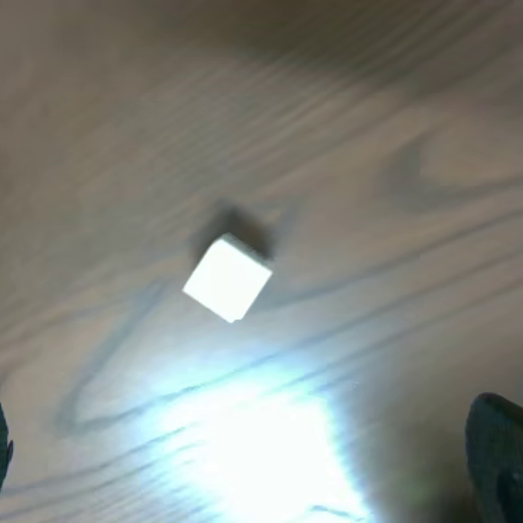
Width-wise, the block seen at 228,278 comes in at 31 millimetres.
